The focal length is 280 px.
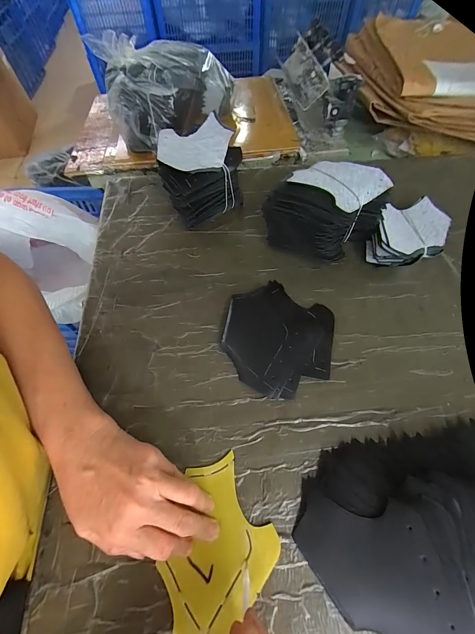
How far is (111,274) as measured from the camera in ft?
1.337

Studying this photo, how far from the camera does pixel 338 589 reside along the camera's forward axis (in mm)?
244

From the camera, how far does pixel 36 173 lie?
2.984ft

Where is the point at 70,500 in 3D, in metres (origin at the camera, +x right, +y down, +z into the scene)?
(-0.133, 0.146, 0.225)

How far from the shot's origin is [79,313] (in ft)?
2.009

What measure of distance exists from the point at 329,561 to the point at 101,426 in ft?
0.776

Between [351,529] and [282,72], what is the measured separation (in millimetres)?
982

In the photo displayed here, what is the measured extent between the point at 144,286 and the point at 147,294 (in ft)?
0.052

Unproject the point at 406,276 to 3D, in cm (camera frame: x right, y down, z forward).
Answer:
(24.8, -5.9, 41.5)

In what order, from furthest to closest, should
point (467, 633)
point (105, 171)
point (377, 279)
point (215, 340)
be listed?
1. point (105, 171)
2. point (377, 279)
3. point (215, 340)
4. point (467, 633)

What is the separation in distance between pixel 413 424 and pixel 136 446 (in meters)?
0.296

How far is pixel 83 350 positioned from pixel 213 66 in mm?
634

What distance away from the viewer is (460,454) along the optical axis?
27.0cm

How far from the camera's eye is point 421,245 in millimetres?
404

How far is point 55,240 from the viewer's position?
760 millimetres

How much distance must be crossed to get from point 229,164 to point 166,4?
6.960 ft

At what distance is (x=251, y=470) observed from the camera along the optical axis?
0.294 metres

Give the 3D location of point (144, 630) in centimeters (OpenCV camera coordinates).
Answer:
(-7.7, 25.9, 23.3)

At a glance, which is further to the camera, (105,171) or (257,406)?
(105,171)

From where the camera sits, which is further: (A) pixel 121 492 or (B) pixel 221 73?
(B) pixel 221 73

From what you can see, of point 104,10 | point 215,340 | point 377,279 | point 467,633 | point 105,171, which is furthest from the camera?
point 104,10

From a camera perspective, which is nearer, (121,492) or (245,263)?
(121,492)

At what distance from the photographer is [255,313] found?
1.197ft
